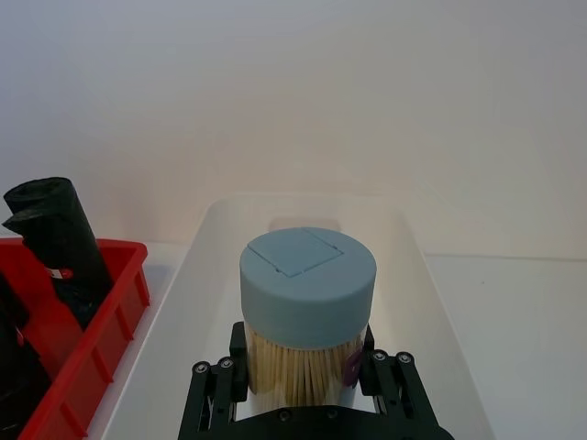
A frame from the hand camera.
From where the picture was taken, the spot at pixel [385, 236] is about 37.4 centimetres away.
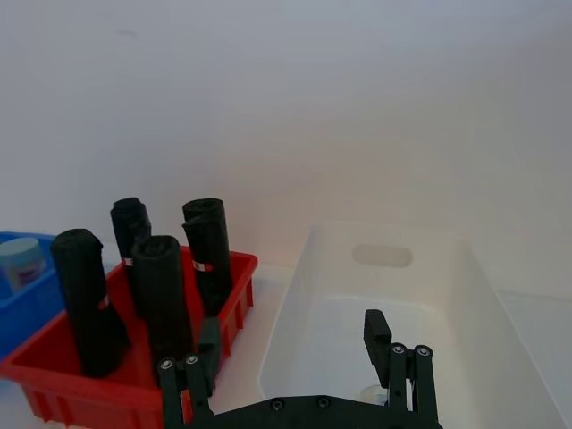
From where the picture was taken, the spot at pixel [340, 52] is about 44.0 centimetres away.
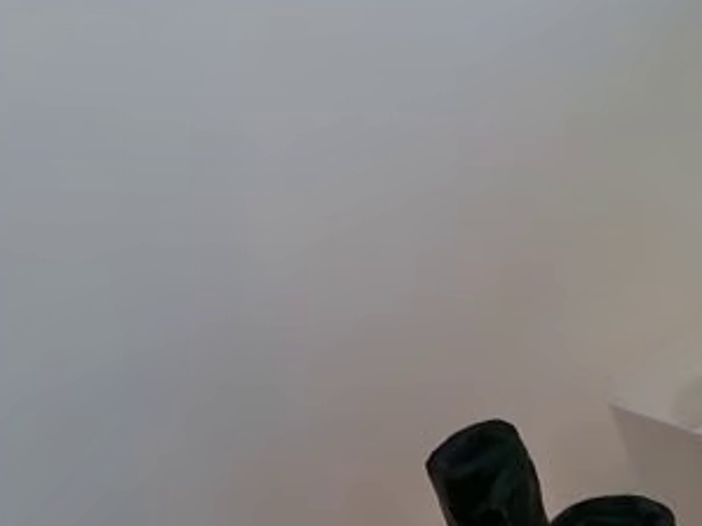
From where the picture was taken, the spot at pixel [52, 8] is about 46.6 centimetres away.
